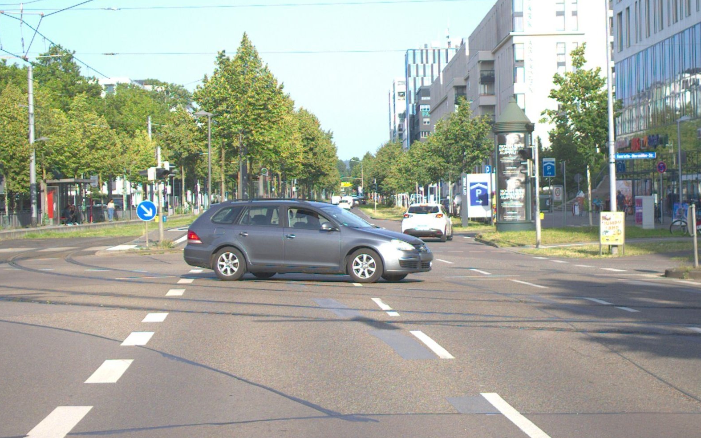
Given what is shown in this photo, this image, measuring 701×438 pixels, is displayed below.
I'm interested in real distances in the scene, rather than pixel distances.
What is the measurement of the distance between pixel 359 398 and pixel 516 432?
1884 millimetres

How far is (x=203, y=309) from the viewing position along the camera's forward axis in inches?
794

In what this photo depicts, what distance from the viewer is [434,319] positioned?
1827 centimetres

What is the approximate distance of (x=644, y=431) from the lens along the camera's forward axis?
9.58m

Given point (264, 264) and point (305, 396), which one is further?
point (264, 264)

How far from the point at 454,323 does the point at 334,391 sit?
239 inches

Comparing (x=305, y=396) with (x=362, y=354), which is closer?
(x=305, y=396)

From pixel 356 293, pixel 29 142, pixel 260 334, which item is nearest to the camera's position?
pixel 260 334

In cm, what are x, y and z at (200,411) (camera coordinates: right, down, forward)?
(-105, 134, 1064)

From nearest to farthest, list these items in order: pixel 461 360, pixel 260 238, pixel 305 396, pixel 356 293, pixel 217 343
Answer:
pixel 305 396
pixel 461 360
pixel 217 343
pixel 356 293
pixel 260 238

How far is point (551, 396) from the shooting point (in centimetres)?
1128

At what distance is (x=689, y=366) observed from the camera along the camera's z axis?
13161 mm

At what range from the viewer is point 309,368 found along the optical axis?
13.1m

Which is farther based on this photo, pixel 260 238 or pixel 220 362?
pixel 260 238

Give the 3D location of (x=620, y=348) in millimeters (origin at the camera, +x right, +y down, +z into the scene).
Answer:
(2568, 1228, 14488)

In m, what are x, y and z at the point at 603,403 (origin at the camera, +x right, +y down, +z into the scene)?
(1.85, 1.34, 11.11)

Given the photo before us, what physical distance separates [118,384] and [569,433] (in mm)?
4100

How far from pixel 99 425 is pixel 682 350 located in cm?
654

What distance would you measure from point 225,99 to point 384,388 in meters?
53.2

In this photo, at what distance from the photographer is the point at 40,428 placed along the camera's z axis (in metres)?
10.0

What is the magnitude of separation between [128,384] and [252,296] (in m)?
10.5

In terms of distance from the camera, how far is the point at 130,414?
10556mm

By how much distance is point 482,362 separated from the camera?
1349 centimetres
